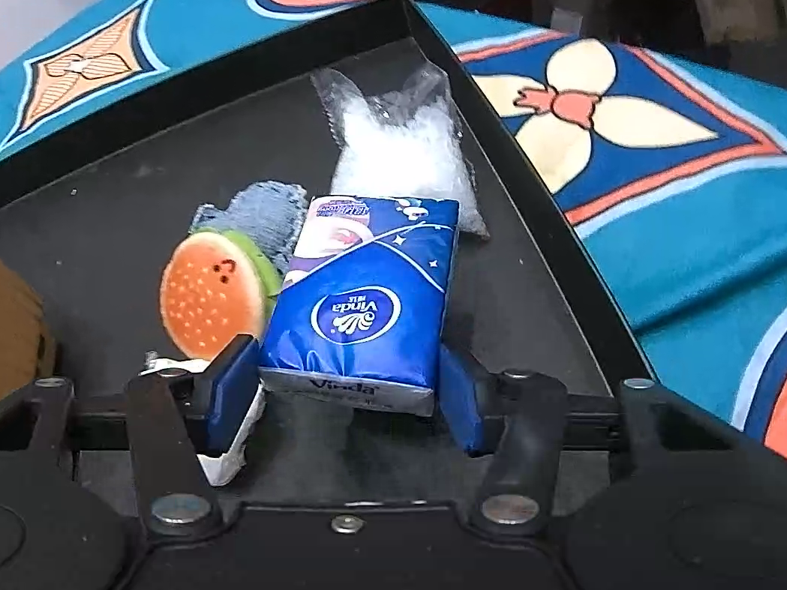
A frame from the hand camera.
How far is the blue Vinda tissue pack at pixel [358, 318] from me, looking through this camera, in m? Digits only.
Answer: 0.135
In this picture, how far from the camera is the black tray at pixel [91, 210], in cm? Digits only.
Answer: 32.3
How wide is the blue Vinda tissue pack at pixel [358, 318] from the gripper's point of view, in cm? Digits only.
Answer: 4.2
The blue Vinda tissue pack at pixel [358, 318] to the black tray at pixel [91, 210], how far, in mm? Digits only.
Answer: 250
